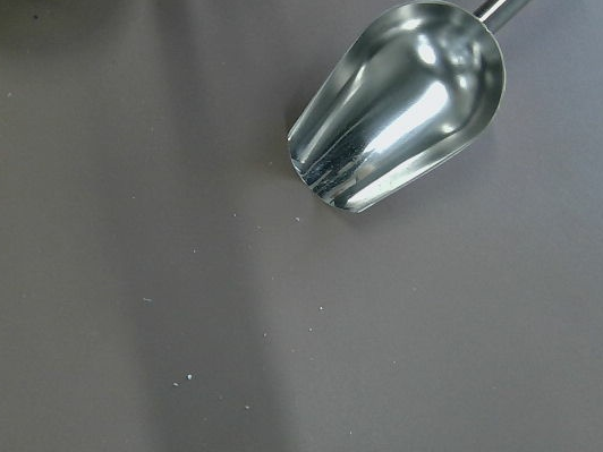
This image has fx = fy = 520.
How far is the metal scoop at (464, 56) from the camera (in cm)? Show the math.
True size ≈ 8.0 cm
Opposite edges: (410, 2), (503, 94)
Size in the image = √((503 - 410)² + (94 - 2)²) = 131 px
Depth = focal length × true size / size in the image = 520 × 8.0 / 131 = 31.8 cm
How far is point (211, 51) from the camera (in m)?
0.37
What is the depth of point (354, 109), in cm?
34.0
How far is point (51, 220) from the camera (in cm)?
36.7
